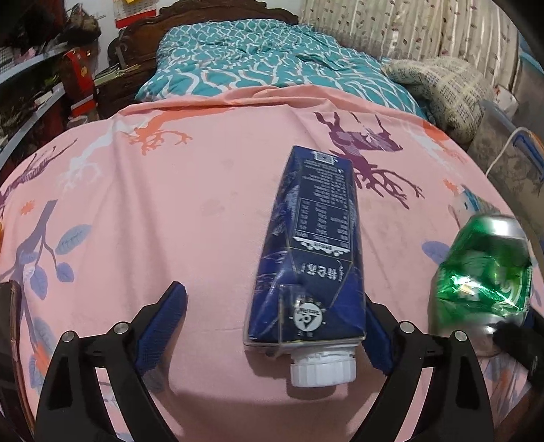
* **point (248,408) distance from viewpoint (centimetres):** 7.9
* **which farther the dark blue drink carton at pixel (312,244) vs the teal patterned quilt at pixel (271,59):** teal patterned quilt
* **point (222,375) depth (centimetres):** 9.0
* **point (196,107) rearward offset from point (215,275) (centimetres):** 19.2
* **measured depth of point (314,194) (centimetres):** 10.6
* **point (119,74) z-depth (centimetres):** 102.6
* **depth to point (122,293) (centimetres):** 10.9
